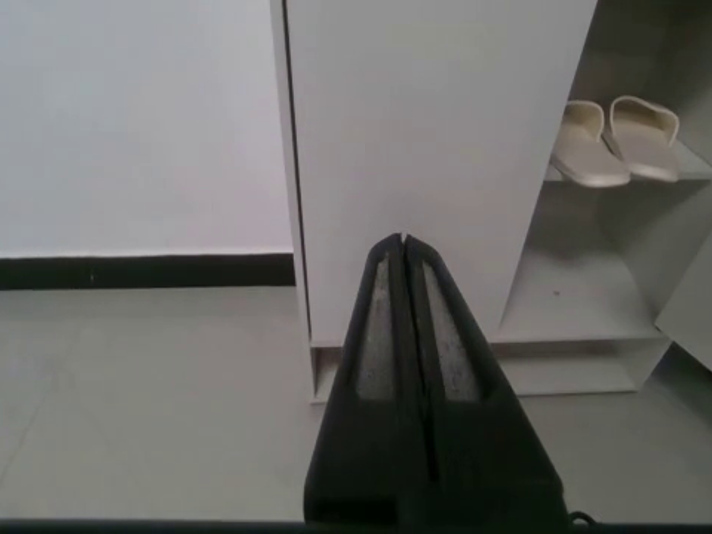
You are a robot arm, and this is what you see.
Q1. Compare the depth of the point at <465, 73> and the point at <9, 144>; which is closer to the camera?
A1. point at <465, 73>

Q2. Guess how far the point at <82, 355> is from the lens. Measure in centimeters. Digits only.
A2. 70.7

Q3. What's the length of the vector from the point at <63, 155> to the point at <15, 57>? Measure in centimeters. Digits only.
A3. 12.7

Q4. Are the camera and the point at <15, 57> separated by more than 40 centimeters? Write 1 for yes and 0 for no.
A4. 1

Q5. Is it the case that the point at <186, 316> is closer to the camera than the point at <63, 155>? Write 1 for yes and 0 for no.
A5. 0

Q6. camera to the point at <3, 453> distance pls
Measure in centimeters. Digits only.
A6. 59.8

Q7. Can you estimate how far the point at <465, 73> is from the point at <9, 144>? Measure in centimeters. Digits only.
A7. 60.7

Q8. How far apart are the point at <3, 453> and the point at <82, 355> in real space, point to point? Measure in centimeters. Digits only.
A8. 15.4

